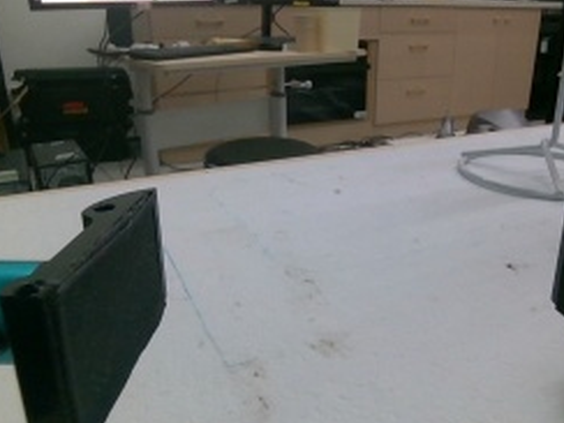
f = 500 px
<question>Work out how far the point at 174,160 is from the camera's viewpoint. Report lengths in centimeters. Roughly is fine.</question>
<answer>207</answer>
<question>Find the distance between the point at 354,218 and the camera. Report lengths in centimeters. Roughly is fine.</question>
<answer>35</answer>
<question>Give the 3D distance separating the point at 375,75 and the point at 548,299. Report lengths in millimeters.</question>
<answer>2771</answer>
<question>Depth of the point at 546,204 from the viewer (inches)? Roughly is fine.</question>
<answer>14</answer>
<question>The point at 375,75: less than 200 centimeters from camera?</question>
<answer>Nope</answer>
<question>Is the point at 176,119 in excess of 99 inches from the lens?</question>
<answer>Nope</answer>
